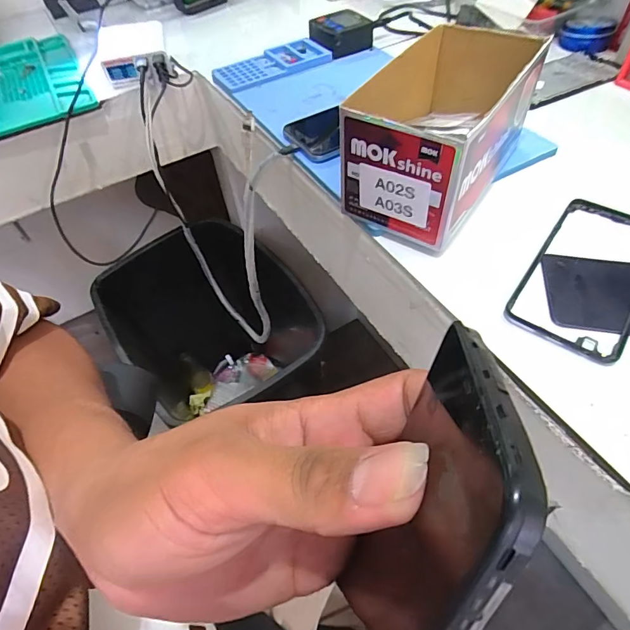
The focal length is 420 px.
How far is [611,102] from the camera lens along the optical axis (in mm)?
467

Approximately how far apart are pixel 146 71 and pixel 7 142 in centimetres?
19.8

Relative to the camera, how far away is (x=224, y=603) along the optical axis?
154 mm

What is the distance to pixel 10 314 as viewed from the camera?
26.1 centimetres

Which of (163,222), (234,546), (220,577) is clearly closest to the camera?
(234,546)

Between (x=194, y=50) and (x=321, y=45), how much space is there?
0.328m

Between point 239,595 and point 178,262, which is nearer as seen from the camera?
point 239,595

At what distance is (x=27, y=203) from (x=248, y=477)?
2.124ft

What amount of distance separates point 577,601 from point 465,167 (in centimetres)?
91.5

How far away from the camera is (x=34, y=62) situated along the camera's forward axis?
2.053 ft

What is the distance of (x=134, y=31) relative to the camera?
1.898ft

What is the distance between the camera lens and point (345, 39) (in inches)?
21.81

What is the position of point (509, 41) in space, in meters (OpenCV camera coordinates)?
(0.169, -0.237, 0.364)

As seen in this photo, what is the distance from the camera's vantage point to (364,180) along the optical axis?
32.8cm

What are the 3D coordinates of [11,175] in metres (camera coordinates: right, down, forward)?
(-0.404, -0.186, 0.557)

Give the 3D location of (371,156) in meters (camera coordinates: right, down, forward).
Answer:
(0.041, -0.117, 0.309)

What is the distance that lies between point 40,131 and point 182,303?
37.2cm

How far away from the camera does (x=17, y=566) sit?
161 millimetres

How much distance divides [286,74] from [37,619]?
0.579m

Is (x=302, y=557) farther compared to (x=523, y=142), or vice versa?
(x=523, y=142)

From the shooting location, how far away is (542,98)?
47.8 centimetres

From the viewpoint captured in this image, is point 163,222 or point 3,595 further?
point 163,222

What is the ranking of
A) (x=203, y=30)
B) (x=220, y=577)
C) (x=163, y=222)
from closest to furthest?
(x=220, y=577) → (x=203, y=30) → (x=163, y=222)
